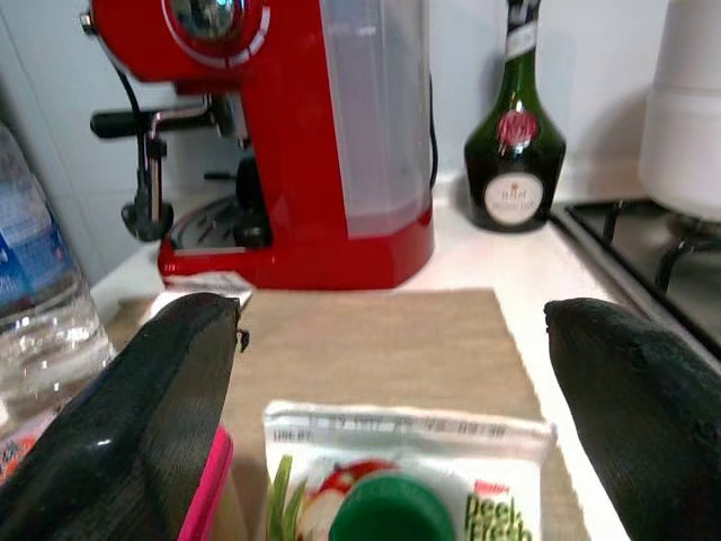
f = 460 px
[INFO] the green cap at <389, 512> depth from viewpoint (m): 0.10
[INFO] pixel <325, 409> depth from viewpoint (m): 0.12
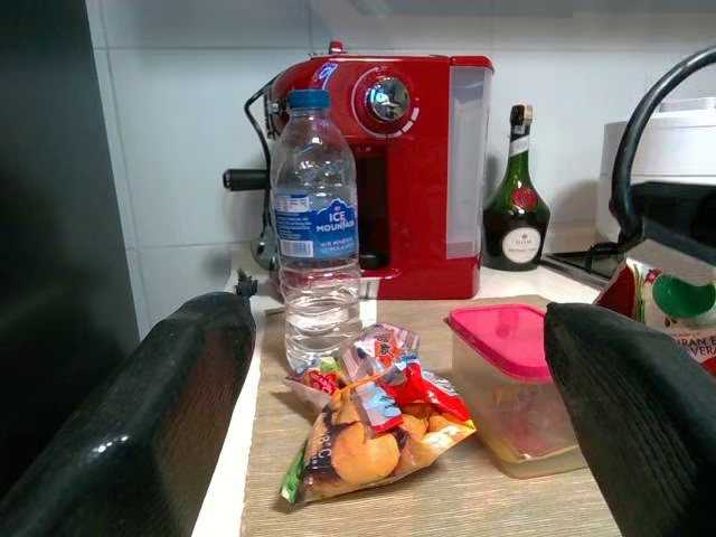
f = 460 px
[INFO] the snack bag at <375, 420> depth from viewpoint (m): 0.23
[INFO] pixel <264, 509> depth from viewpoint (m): 0.23
